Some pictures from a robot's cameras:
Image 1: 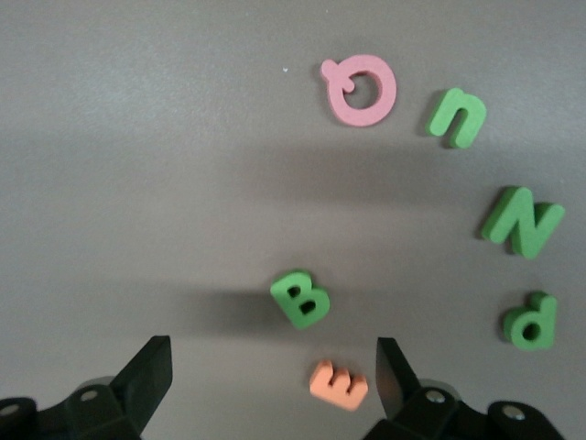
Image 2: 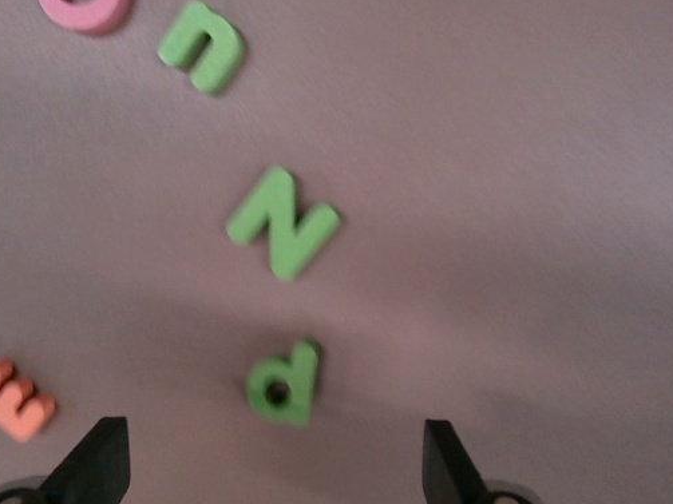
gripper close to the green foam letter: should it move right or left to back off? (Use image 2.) right
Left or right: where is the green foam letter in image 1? right
